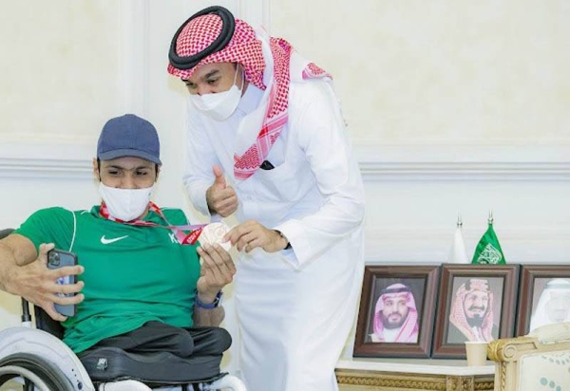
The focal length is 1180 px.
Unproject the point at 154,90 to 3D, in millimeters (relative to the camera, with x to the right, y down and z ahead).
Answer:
(-462, -372, 4188)

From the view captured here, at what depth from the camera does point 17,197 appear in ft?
13.1

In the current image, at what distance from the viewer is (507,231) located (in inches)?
165

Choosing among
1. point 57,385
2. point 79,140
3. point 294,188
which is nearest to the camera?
point 57,385

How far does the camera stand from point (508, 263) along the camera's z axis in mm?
4074

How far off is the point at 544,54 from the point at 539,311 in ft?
3.26

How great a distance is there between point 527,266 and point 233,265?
4.03 feet

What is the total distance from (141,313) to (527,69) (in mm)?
1873

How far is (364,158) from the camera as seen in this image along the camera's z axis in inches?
164

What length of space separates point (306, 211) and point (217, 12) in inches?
24.5

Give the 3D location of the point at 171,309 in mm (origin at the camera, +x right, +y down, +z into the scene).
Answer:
(-299, 301, 3115)

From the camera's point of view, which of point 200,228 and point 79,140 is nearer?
point 200,228

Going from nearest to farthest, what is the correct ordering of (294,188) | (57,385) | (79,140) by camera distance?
(57,385), (294,188), (79,140)

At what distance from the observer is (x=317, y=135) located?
10.5 feet

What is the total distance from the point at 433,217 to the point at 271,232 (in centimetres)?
127

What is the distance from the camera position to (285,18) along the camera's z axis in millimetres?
4191

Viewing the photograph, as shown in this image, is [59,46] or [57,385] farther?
[59,46]

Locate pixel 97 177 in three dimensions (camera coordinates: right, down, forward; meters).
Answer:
(-0.51, -0.05, 3.24)

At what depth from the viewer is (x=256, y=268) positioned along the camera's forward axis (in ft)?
11.5

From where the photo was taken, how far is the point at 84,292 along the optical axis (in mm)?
3047

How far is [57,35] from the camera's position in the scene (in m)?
4.08

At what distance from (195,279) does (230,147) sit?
428mm

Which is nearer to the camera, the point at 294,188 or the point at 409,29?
the point at 294,188
